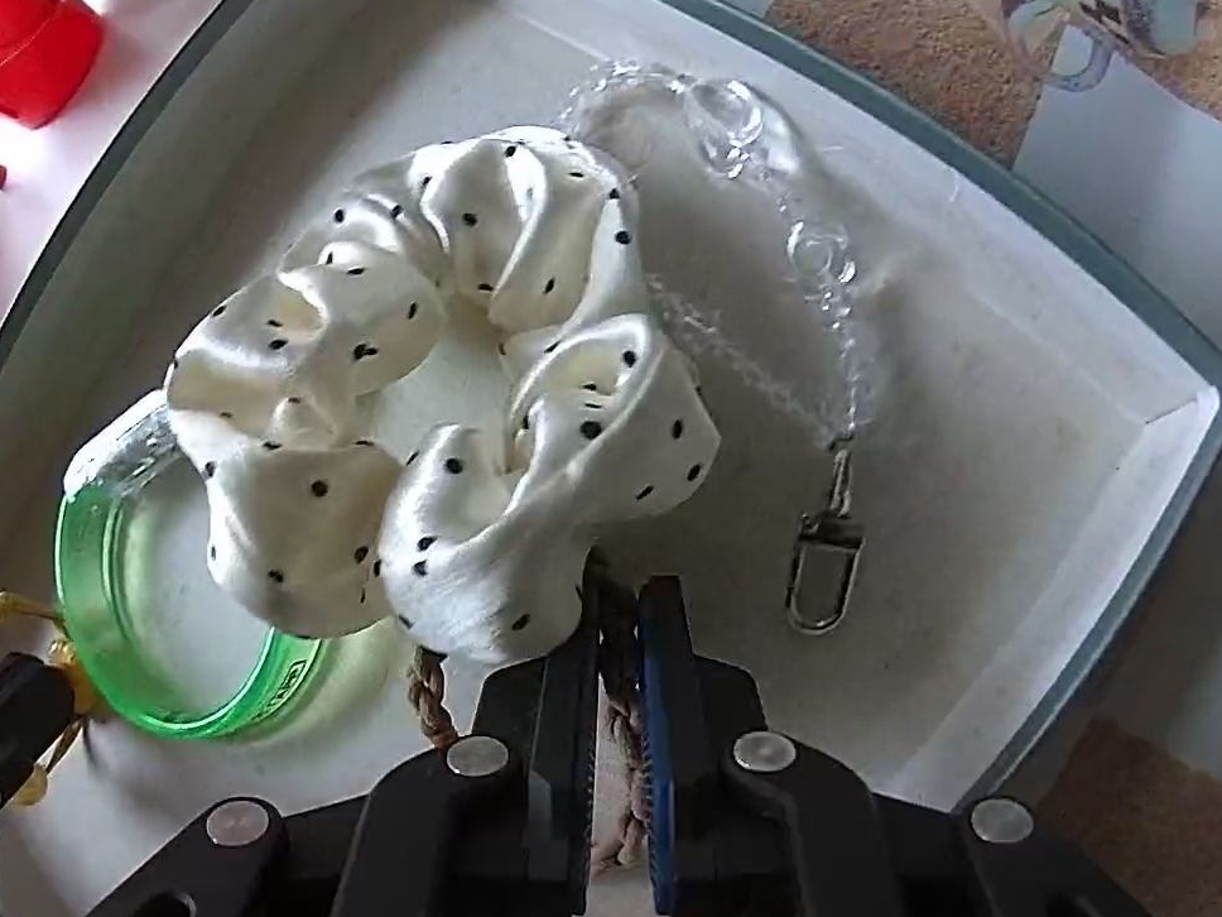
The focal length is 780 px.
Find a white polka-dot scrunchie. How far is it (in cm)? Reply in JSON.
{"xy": [466, 541], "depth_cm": 9.1}
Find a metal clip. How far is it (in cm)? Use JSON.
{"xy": [831, 541], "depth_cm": 12.7}
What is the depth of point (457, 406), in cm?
13.7
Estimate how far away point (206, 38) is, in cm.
14.7
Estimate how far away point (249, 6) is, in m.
0.149
